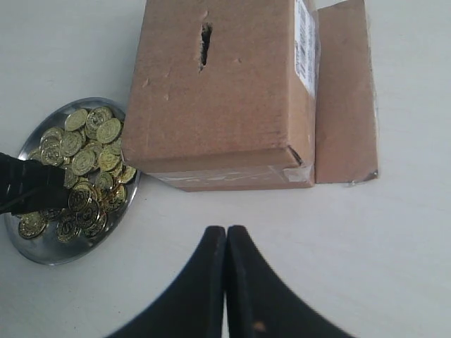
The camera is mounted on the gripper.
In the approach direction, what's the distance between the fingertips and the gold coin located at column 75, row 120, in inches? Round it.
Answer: 13 inches
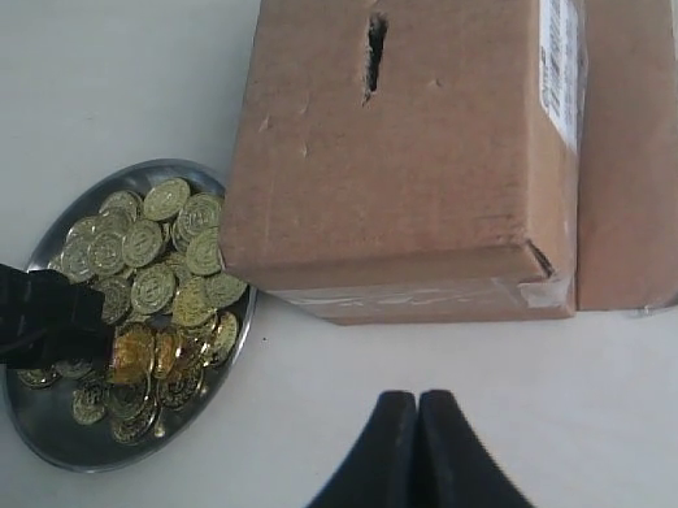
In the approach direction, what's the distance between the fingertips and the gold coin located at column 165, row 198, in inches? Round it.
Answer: 13 inches
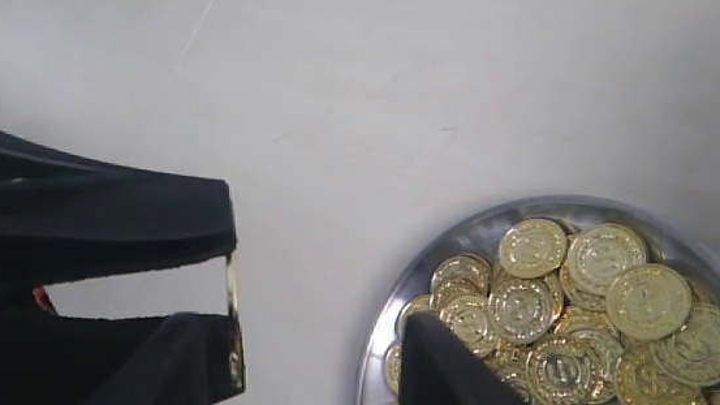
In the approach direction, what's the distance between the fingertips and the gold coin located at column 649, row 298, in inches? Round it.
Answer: 6 inches
